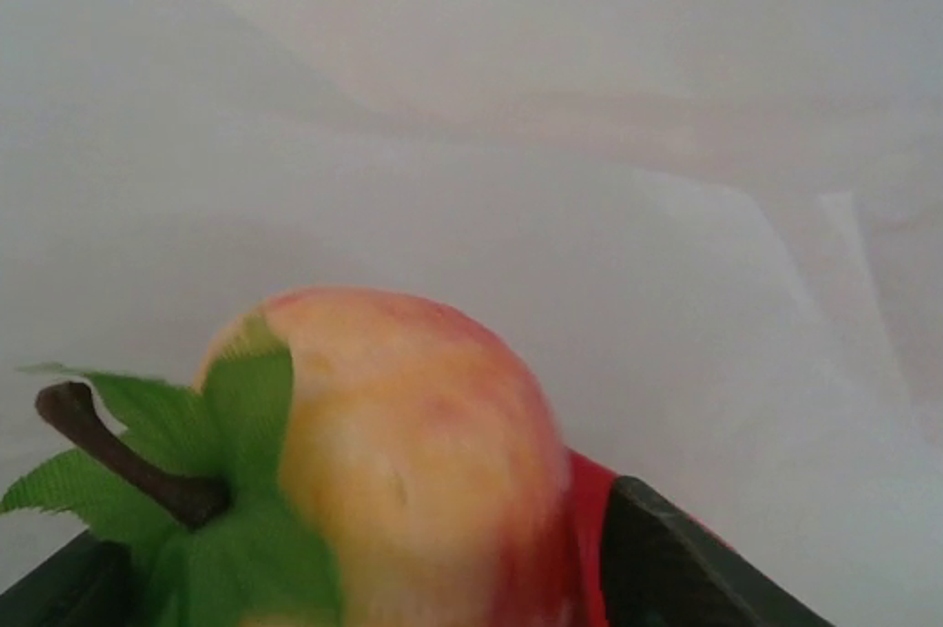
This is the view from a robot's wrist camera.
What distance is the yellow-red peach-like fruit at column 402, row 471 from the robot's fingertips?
2.6 cm.
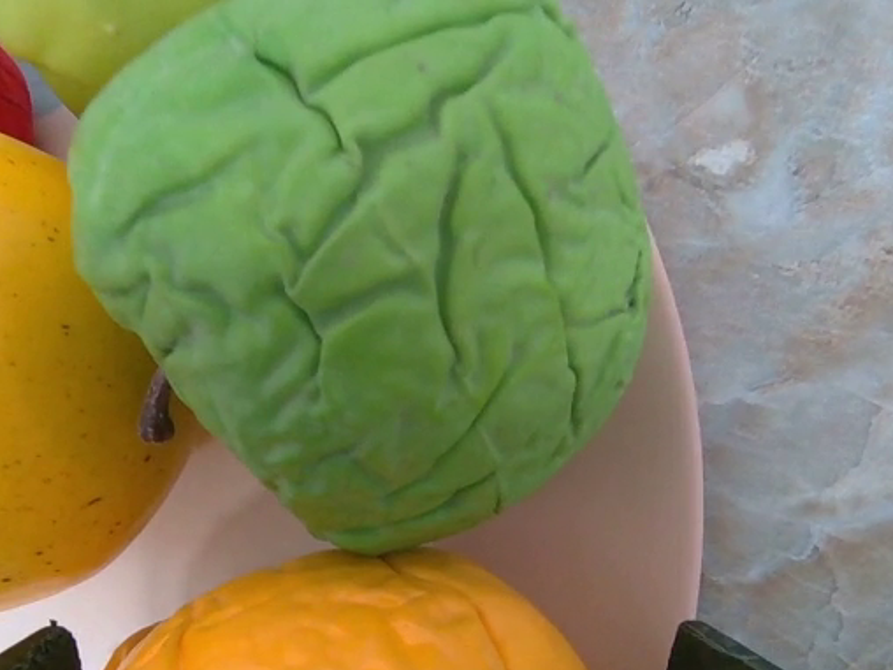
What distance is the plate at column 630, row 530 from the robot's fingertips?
4.4 cm.
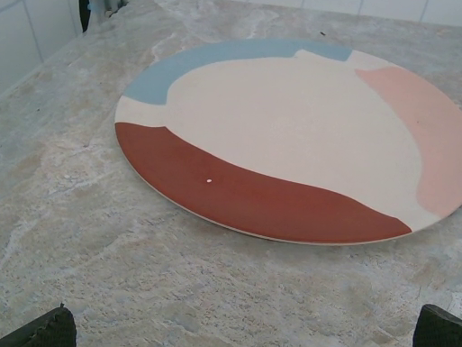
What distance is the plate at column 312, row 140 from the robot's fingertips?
16.8 cm.
